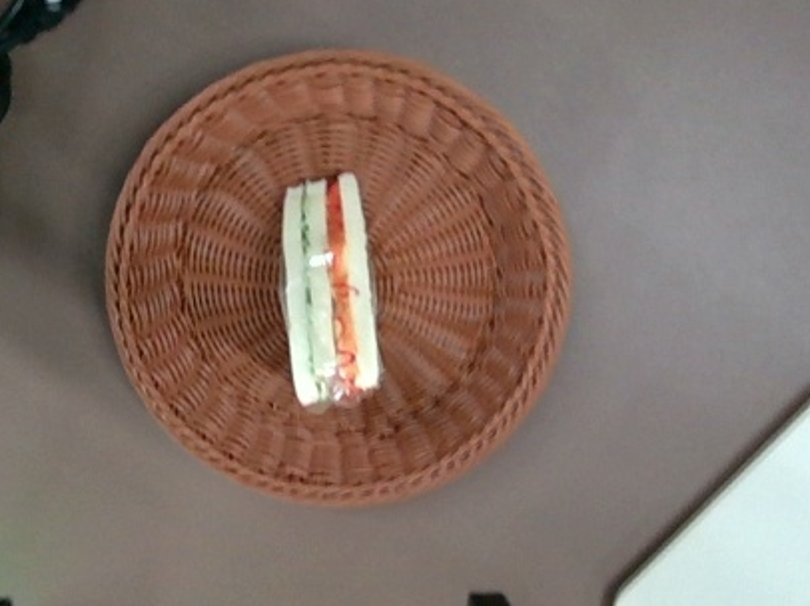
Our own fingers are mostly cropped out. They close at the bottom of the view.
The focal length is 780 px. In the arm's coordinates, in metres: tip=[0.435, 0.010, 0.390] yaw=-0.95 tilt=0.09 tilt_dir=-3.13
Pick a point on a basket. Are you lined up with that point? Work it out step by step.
Basket: at (467, 244)
Where the gripper would land: (343, 321)
Gap right in the image ~ 0.080 m
Gap up in the image ~ 0.035 m
Image right, in the arm's axes = (cos(yaw), sin(yaw)) = (cos(-0.95), sin(-0.95)) = (0.582, -0.813)
Image up, in the arm's axes = (-sin(yaw), cos(yaw)) = (0.813, 0.582)
Move = gap right * image right + gap up * image up = 0.080 * (0.582, -0.813) + 0.035 * (0.813, 0.582) = (0.075, -0.045) m
Goal = tip + move = (0.435, 0.010) + (0.075, -0.045) = (0.510, -0.035) m
Distance to move = sqrt(0.075**2 + (-0.045)**2) = 0.087 m
Lined up (within 0.02 m)? 0.087 >= 0.02, so no
